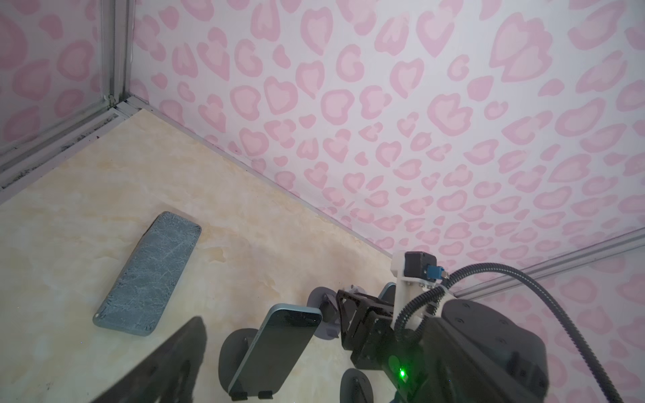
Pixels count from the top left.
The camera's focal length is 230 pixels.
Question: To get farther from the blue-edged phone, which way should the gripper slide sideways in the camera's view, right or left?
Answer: Right

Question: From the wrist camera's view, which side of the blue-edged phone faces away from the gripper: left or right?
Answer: Left

